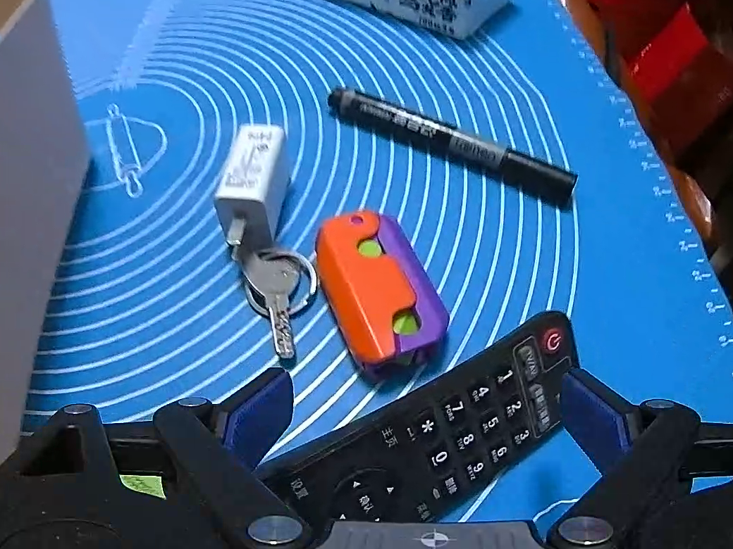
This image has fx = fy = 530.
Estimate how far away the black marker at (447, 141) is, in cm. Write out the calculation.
Real span ≈ 14.4 cm
Opposite edges: (328, 94), (572, 192)
Apparent span = √((572 - 328)² + (192 - 94)²) = 263 px
Distance from the camera = focal length · real span / apparent span = 530 · 14.4 / 263 = 29.0 cm
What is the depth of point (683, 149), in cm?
78.0
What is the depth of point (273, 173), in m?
0.223
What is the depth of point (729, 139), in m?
0.647
